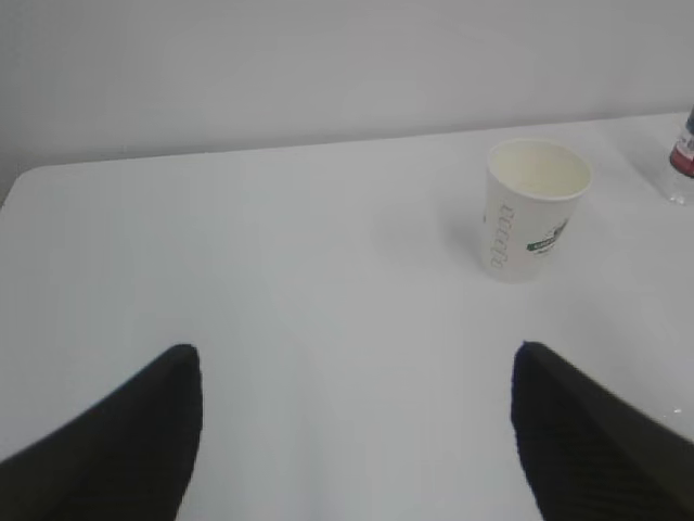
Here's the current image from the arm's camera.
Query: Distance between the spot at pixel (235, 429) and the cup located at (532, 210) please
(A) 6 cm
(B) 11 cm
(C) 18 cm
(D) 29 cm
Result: D
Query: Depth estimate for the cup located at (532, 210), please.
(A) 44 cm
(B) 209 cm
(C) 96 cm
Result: A
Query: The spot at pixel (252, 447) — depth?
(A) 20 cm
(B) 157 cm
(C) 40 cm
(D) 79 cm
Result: C
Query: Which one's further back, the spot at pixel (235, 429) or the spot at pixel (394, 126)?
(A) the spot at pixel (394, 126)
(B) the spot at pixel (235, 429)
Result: A
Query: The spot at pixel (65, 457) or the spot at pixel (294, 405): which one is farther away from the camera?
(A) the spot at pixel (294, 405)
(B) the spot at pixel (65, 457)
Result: A
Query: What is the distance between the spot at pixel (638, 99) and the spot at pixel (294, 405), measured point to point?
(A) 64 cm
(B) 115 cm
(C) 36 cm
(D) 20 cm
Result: A
